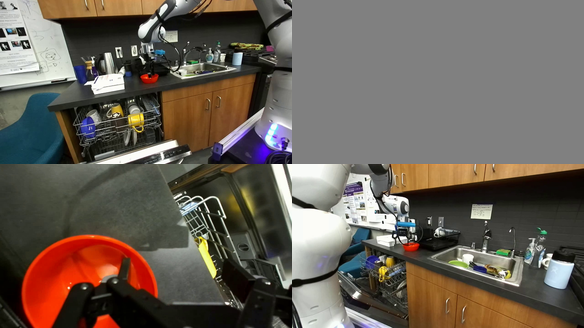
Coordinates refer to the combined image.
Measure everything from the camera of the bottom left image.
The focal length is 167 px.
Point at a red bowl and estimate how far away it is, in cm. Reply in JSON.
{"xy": [55, 271], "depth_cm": 20.0}
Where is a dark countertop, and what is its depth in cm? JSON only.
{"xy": [146, 221], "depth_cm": 20.7}
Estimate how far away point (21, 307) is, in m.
0.191
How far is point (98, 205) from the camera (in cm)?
19.8
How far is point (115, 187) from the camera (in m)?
0.195
